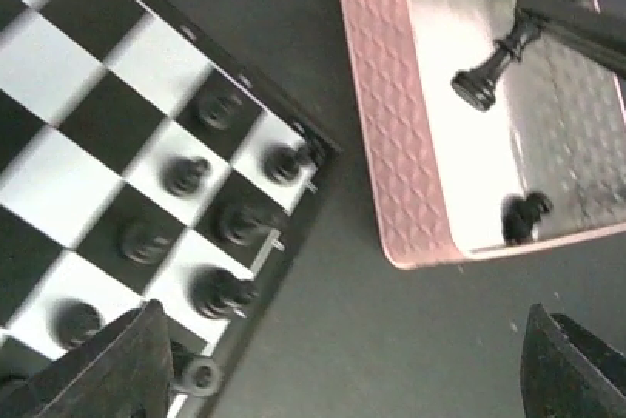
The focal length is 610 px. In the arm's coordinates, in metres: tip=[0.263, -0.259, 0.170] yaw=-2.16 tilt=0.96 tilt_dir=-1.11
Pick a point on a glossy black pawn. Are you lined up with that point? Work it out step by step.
Glossy black pawn: at (76, 323)
Spot straight below the gripper: (105, 345)
Gap right in the picture ≈ -0.012 m
Gap up in the picture ≈ 0.007 m
Picture right, in the arm's axes = (cos(yaw), sin(yaw)) = (cos(-2.16), sin(-2.16)) = (-0.556, -0.831)
Picture up, in the arm's axes = (-sin(yaw), cos(yaw)) = (0.831, -0.556)
Move = gap right × picture right + gap up × picture up = -0.012 × (-0.556, -0.831) + 0.007 × (0.831, -0.556) = (0.012, 0.006) m
New position = tip + move = (0.263, -0.259) + (0.012, 0.006) = (0.275, -0.253) m
Length of the move = √(0.012² + 0.006²) = 0.013 m
Lined up (within 0.02 m)? 0.013 < 0.02, so yes
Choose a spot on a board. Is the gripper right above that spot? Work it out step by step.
Board: at (31, 88)
Spot straight below the gripper: (105, 345)
Gap right in the picture ≈ -0.039 m
Gap up in the picture ≈ 0.086 m
Picture right, in the arm's axes = (cos(yaw), sin(yaw)) = (cos(-2.16), sin(-2.16)) = (-0.556, -0.831)
Picture up, in the arm's axes = (-sin(yaw), cos(yaw)) = (0.831, -0.556)
Move = gap right × picture right + gap up × picture up = -0.039 × (-0.556, -0.831) + 0.086 × (0.831, -0.556) = (0.093, -0.015) m
New position = tip + move = (0.263, -0.259) + (0.093, -0.015) = (0.356, -0.274) m
Length of the move = √(0.093² + (-0.015)²) = 0.094 m
Lined up (within 0.02 m)? 0.094 ≥ 0.02, so no
